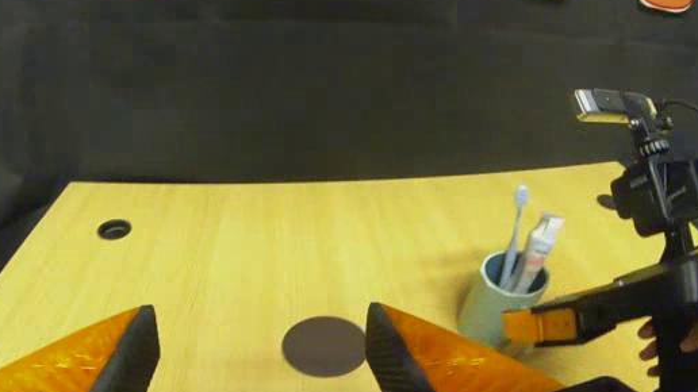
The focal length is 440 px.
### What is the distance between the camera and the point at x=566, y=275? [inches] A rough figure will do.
23

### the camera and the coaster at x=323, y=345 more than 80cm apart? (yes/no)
no

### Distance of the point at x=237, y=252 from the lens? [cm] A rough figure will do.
60

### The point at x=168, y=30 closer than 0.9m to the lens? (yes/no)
yes

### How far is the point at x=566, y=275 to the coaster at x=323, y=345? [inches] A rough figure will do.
15

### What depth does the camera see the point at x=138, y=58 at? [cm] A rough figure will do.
55

